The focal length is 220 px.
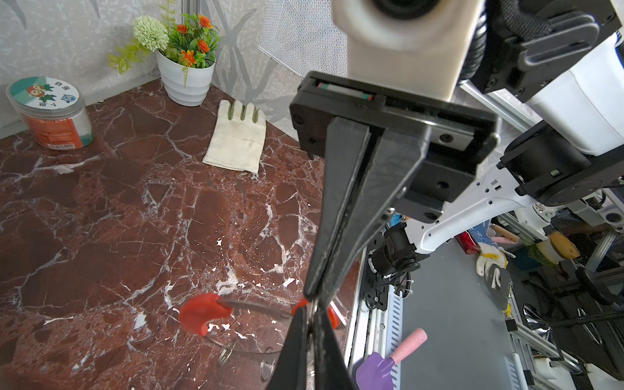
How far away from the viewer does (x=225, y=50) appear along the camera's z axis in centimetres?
67.6

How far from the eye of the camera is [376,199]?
0.095 m

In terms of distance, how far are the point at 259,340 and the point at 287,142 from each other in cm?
49.8

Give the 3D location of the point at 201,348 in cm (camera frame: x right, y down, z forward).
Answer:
(-16.8, 22.3, 33.8)

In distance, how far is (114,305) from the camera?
322 millimetres

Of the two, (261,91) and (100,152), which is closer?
(100,152)

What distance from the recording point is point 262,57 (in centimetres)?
65.5

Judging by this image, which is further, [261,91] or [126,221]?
[261,91]

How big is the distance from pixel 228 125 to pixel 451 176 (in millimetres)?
602

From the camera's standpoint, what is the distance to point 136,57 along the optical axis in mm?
465

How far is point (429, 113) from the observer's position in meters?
0.106

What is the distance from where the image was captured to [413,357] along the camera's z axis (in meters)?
0.476

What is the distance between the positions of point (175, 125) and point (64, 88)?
0.620 ft

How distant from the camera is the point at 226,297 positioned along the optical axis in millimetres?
389

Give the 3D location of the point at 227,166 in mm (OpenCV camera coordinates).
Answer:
(-205, -63, 537)

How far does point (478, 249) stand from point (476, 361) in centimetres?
34.1

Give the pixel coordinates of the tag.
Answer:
[333, 317]

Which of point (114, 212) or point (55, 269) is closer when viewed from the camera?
point (55, 269)
